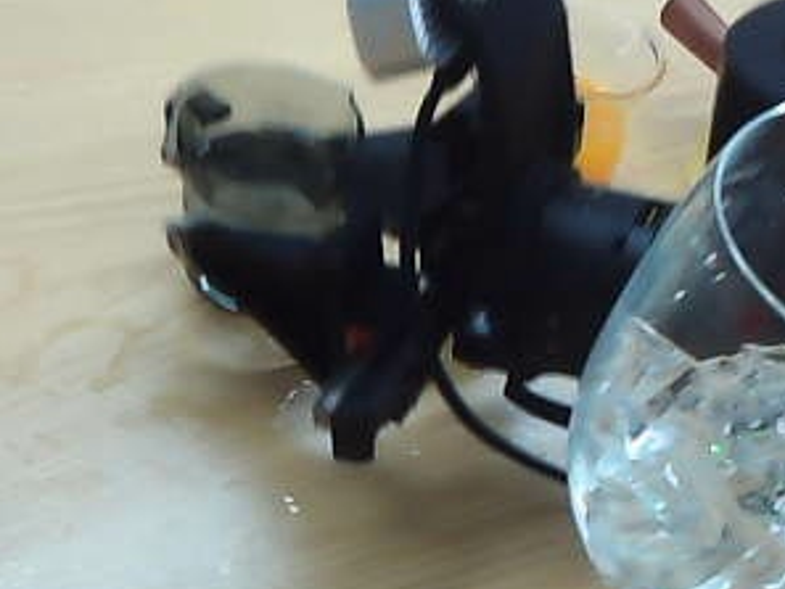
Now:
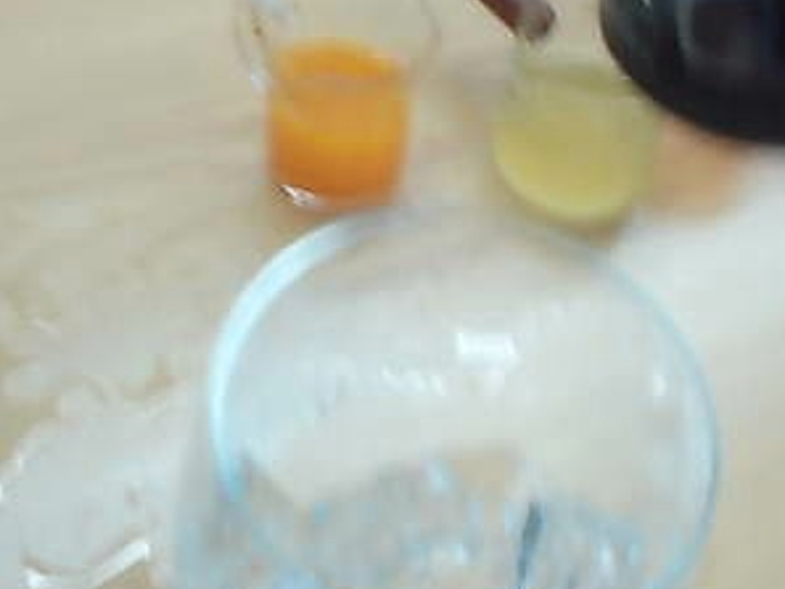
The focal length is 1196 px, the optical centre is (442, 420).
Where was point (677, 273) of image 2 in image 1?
out of view
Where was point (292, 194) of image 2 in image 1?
hidden
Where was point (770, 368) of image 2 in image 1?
out of view
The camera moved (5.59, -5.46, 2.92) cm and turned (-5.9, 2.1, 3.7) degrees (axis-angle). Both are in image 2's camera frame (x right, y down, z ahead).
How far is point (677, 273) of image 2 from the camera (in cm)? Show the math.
In image 1: out of view, so can't triangulate
Depth ≈ 43.6 cm
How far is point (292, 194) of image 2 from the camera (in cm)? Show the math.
In image 1: hidden, so can't triangulate
Depth ≈ 42.7 cm
